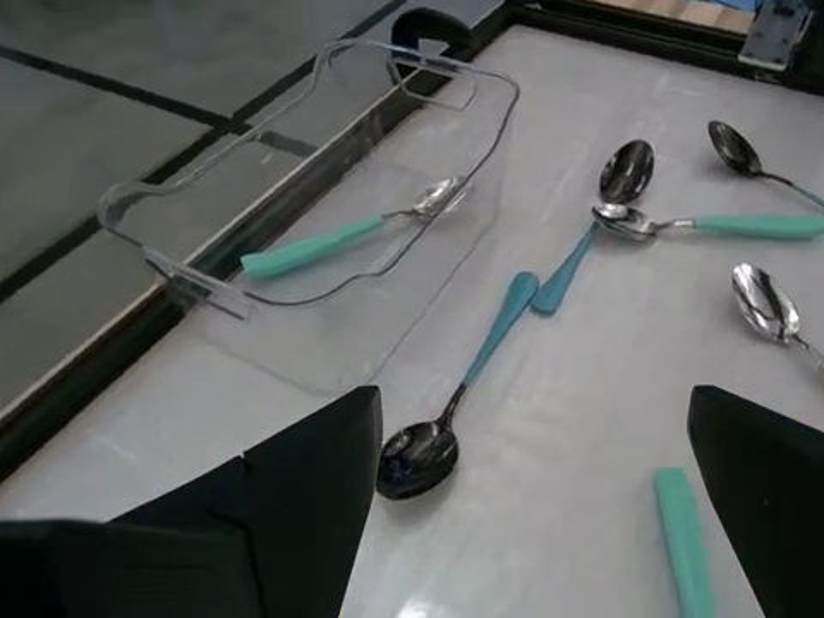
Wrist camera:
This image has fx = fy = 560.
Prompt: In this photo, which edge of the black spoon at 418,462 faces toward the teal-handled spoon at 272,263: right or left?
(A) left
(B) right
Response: (A)

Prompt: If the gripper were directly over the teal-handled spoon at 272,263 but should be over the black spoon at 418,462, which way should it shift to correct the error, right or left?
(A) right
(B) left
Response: (A)

